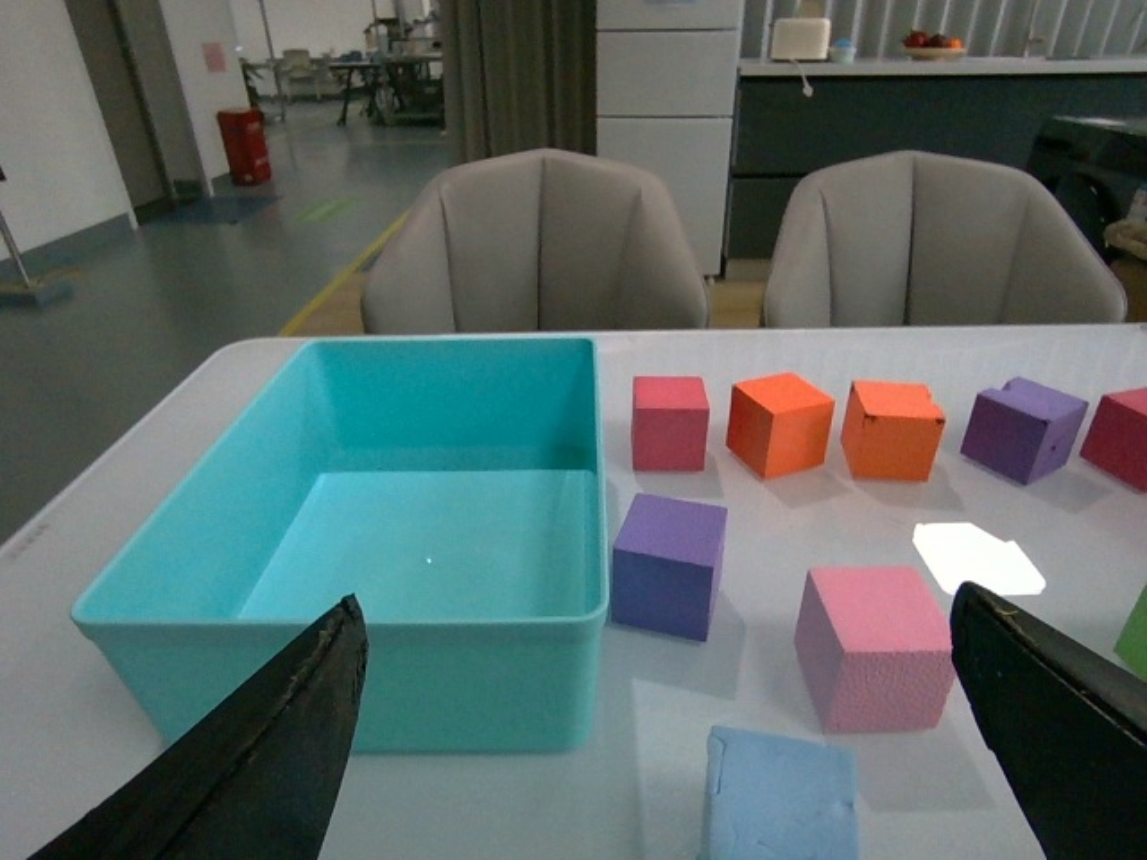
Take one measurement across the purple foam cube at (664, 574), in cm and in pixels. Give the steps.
True span ≈ 7.9 cm
Opposite edges: (656, 631), (676, 500)
Apparent span = √((676 − 656)² + (631 − 500)²) = 133 px
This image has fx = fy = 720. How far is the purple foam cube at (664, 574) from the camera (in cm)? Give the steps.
Distance = focal length × true span ÷ apparent span = 720 × 7.9 ÷ 133 = 42.8 cm
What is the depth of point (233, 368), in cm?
77.9
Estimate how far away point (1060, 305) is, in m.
0.952
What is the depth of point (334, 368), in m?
0.578
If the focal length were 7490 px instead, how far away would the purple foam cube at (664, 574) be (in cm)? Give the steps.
Distance = focal length × true span ÷ apparent span = 7490 × 7.9 ÷ 133 = 444.9 cm
